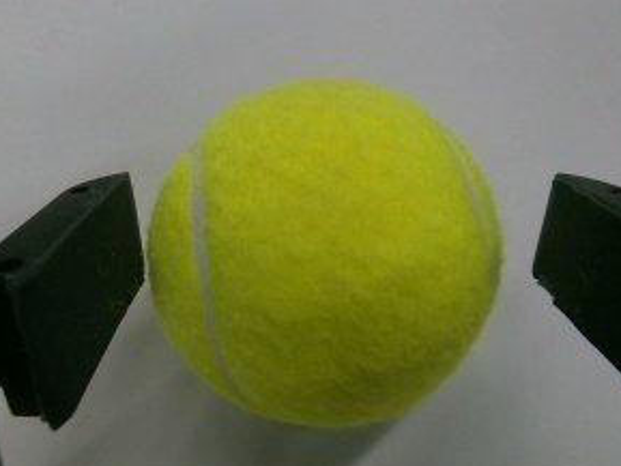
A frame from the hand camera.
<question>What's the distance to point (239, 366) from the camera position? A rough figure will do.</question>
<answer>3 in</answer>
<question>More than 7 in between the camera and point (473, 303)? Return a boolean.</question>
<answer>false</answer>
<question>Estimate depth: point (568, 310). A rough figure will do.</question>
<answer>3 in</answer>
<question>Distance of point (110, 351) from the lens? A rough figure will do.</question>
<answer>4 in</answer>
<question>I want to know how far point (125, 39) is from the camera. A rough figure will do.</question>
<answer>6 in</answer>
